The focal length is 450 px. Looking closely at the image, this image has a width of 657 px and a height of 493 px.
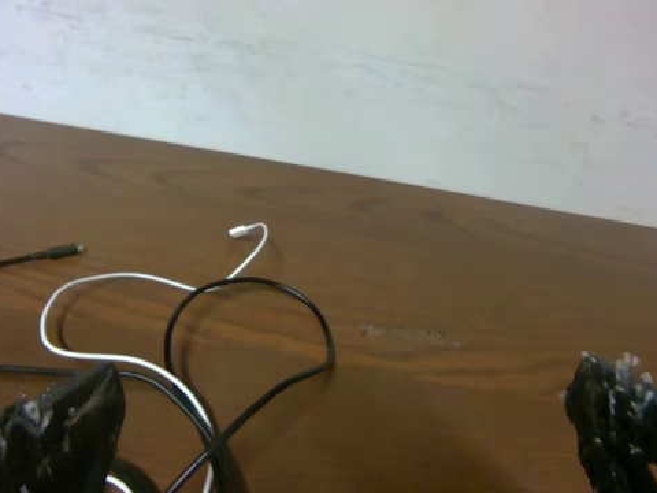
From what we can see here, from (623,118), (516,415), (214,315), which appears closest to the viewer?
(516,415)

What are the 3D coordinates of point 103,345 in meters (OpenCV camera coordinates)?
(-0.155, 0.069, 0.309)

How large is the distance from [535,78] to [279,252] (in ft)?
1.220

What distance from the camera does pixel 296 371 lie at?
313 millimetres

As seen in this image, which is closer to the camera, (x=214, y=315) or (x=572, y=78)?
(x=214, y=315)

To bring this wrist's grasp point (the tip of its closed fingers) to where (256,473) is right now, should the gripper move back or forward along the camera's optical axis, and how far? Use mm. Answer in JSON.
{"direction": "forward", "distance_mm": 153}

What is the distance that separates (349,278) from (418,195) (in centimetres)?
22.6

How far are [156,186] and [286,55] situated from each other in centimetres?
22.4

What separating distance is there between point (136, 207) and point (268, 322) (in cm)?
21.6

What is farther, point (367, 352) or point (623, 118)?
point (623, 118)

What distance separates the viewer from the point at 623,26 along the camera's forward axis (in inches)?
19.09

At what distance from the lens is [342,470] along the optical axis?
256 mm

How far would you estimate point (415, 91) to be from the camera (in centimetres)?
54.8

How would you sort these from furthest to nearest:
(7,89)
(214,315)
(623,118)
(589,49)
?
(7,89) → (623,118) → (589,49) → (214,315)

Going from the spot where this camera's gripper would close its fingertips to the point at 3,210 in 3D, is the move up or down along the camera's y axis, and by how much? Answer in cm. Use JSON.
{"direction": "up", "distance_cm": 6.9}

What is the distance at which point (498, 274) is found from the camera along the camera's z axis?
1.492ft

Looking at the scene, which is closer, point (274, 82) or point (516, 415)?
point (516, 415)

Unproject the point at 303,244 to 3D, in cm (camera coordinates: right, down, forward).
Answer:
(-2.5, -0.2, 45.2)

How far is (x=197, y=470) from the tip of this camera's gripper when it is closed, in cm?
18.9

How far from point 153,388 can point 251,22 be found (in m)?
0.436

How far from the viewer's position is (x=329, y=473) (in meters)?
0.254

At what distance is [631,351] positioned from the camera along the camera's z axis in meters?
0.380

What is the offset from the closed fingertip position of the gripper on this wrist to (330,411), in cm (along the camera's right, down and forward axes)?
(0.0, 7.3, 19.4)

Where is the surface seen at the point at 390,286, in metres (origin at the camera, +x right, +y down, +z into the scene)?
(0.058, 0.037, 0.411)

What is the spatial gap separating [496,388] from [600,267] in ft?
0.861

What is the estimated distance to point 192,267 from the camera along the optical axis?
1.296 feet

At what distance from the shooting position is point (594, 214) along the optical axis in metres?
0.602
